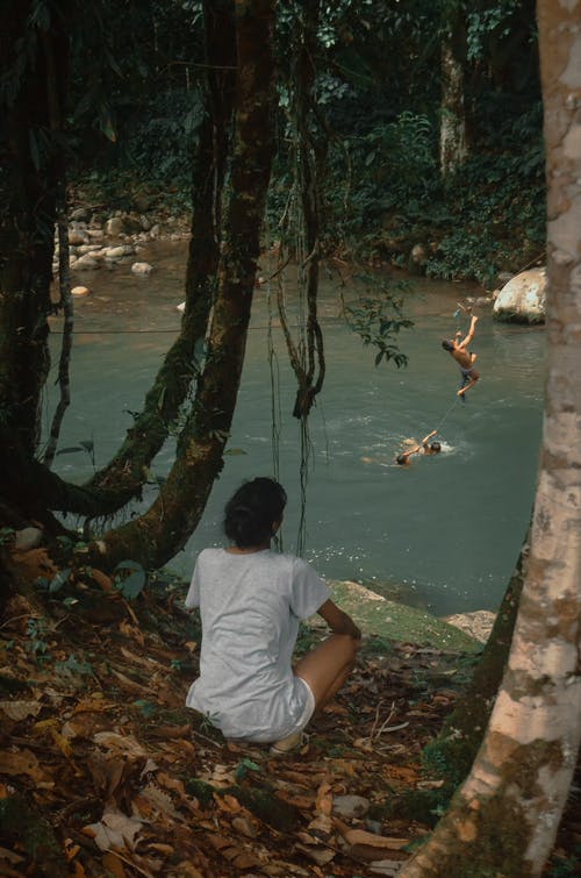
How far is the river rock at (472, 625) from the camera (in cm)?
646.1
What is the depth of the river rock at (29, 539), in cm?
397.9
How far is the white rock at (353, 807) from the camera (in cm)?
285.4
